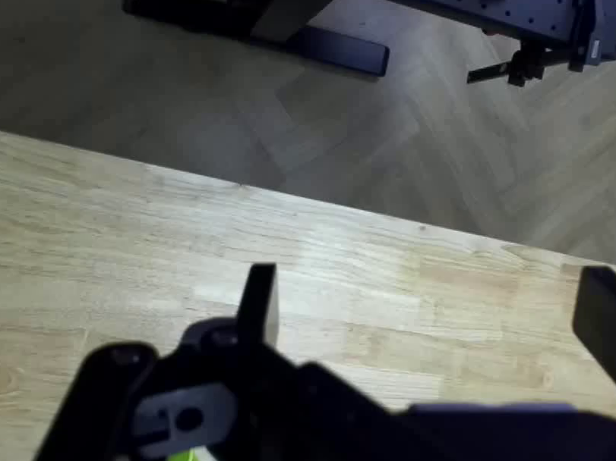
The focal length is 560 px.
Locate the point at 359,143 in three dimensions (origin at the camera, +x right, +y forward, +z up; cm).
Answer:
(13.4, 143.5, 22.6)

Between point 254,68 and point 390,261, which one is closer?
point 390,261

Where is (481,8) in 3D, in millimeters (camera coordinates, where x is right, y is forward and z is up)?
(205, 650, 264)

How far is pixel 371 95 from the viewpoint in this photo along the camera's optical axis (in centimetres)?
142.5

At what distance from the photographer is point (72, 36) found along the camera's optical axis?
1.226 meters

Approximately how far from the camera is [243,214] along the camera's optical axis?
633mm

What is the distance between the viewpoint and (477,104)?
1.509 metres

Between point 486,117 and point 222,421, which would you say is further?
point 486,117

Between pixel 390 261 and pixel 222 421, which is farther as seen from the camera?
pixel 390 261

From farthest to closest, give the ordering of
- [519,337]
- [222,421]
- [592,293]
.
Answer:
[519,337], [592,293], [222,421]

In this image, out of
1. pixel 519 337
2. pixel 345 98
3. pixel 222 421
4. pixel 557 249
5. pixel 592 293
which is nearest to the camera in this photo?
pixel 222 421

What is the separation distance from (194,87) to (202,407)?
127.1 cm

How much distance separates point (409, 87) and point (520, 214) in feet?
1.661

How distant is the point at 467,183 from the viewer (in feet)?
5.045

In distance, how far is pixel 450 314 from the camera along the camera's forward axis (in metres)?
0.717

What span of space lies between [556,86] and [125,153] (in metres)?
1.190

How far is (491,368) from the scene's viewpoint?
74.6cm

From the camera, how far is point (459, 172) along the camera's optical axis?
1527 millimetres

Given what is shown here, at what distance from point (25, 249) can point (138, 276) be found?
11.5cm

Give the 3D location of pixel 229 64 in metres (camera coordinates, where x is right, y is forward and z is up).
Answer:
(-0.185, 1.320, 0.394)

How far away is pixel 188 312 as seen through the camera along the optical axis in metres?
0.636

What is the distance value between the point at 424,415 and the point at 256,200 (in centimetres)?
54.8

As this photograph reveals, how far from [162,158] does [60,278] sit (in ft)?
2.455
